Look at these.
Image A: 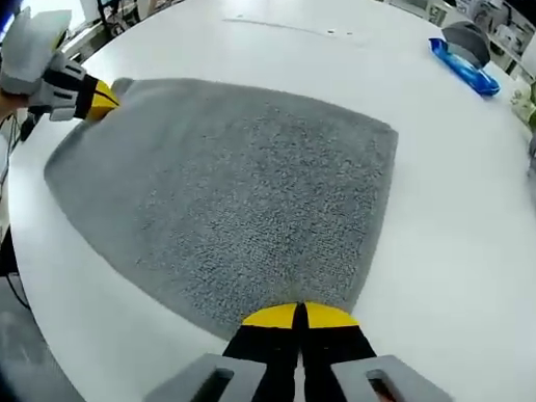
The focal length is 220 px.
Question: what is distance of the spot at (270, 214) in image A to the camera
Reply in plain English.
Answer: The image puts the spot at (270, 214) in image A at a depth of 12.8 cm.

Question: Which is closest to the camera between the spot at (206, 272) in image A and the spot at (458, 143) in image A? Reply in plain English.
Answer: Depth-wise, of the spot at (206, 272) in image A and the spot at (458, 143) in image A, the nearer is the spot at (206, 272) in image A.

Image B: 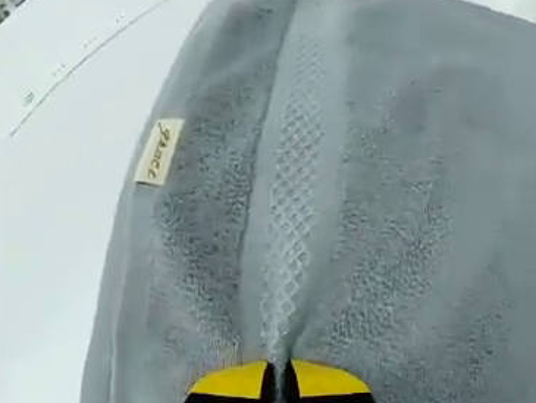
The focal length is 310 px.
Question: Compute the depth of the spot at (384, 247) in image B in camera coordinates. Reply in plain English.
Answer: Measured from the camera, the spot at (384, 247) in image B is 12.2 cm away.

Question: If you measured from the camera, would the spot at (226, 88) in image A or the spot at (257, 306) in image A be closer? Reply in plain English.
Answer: Comparing the spot at (226, 88) in image A with the spot at (257, 306) in image A, the nearer to the camera is the spot at (257, 306) in image A.

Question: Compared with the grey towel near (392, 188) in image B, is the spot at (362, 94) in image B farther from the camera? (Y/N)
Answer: Y

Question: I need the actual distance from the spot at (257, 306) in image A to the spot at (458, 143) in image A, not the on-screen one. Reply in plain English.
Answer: From the spot at (257, 306) in image A to the spot at (458, 143) in image A it is 25.8 cm.

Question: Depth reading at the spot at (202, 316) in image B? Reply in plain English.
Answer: Looking through the camera, the spot at (202, 316) in image B is about 12.1 cm away.

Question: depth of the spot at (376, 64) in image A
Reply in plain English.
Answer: The z-distance from the camera to the spot at (376, 64) in image A is 23.4 cm.

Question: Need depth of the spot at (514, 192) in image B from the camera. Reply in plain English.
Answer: Relative to the camera, the spot at (514, 192) in image B sits at a depth of 12.0 cm.

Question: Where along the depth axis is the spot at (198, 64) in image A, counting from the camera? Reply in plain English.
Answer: Measured from the camera, the spot at (198, 64) in image A is 24.5 cm away.

